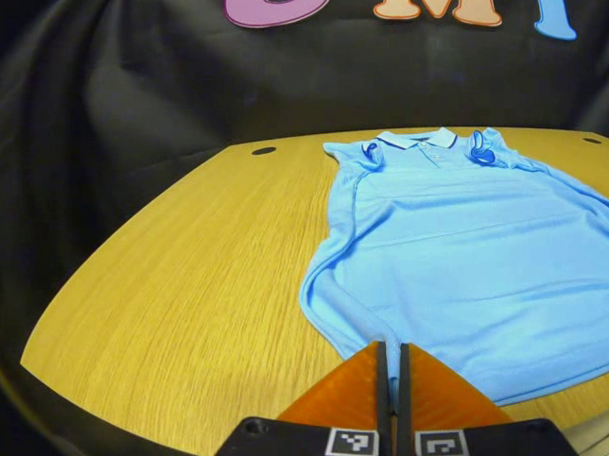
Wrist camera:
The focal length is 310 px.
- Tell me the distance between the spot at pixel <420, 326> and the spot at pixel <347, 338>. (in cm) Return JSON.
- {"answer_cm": 4.3}
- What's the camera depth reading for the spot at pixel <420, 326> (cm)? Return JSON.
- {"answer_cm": 15.7}
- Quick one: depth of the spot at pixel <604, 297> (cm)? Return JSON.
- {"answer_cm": 11.9}
